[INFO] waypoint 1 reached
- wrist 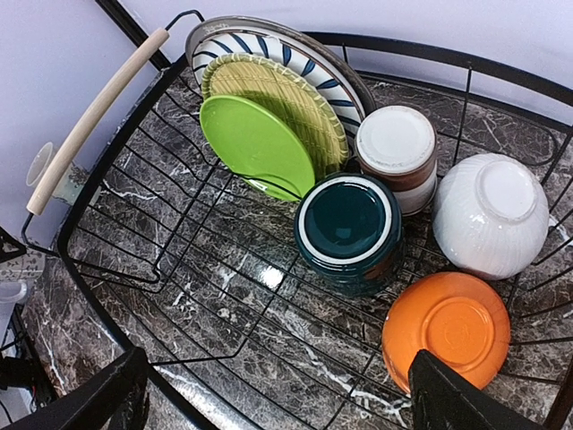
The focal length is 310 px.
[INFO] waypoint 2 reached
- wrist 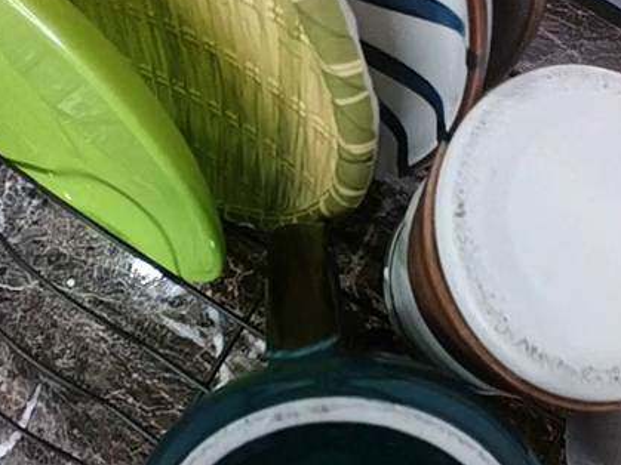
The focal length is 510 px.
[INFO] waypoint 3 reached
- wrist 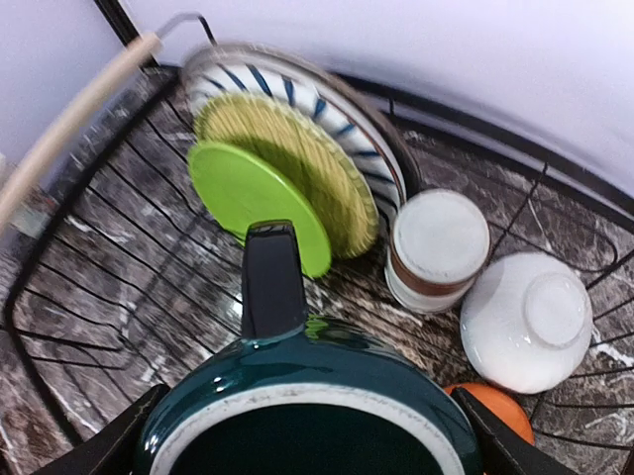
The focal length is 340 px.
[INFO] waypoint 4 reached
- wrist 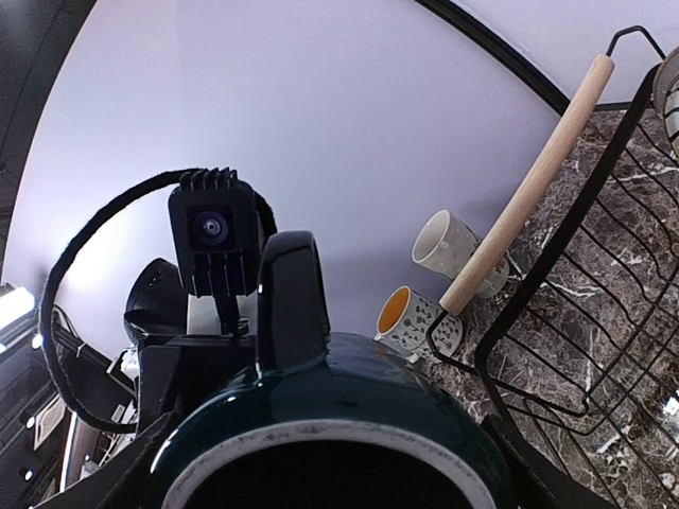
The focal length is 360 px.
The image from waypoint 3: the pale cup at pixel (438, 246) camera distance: 20.4 cm
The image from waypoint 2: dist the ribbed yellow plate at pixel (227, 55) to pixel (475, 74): 6.0 cm
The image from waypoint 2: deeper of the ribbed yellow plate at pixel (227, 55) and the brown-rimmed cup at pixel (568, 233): the ribbed yellow plate
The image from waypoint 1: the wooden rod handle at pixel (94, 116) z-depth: 26.9 cm
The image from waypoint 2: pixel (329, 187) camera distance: 12.4 cm
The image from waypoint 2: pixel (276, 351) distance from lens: 8.9 cm
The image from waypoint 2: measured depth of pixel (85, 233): 20.6 cm
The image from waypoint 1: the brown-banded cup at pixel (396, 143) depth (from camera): 22.4 cm
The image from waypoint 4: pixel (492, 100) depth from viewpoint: 59.5 cm
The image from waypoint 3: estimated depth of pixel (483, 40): 25.3 cm
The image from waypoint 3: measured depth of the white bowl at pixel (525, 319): 19.2 cm
